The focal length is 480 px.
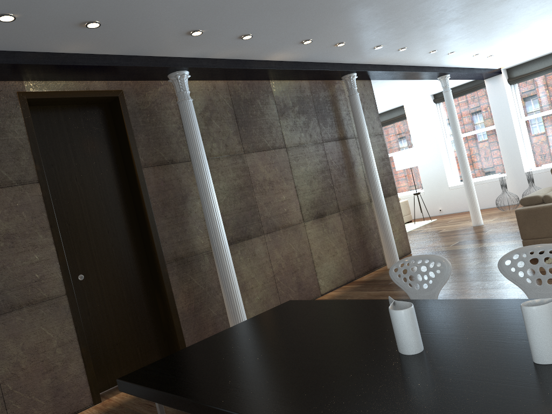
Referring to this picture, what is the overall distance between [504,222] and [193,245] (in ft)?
20.1

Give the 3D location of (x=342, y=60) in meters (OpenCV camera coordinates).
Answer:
(0.89, -1.98, 6.47)

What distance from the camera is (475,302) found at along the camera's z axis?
213cm

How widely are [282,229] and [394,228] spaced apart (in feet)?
7.94

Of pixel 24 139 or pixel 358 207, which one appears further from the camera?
pixel 358 207

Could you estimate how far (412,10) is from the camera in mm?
5086

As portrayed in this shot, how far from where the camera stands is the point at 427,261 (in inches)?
272

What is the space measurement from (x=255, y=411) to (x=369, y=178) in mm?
5725

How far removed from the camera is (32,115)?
4414 millimetres

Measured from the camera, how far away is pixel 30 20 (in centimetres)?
334

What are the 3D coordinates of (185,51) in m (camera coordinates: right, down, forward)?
(-0.89, -1.52, 4.68)

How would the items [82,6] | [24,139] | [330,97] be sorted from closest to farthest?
1. [82,6]
2. [24,139]
3. [330,97]

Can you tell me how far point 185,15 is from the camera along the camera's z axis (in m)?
3.87

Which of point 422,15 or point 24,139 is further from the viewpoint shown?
point 422,15

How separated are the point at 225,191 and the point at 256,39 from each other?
1.69 meters

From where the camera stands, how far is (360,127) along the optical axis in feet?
22.8

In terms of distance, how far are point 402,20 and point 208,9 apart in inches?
98.9

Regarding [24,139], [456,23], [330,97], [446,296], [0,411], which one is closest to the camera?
[0,411]

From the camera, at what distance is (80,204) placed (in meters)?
4.59

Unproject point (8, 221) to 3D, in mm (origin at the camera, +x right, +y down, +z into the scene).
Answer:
(-2207, 118, 3943)

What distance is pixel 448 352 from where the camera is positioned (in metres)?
1.66

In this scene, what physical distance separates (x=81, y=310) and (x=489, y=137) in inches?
392

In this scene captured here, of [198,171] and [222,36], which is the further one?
[198,171]
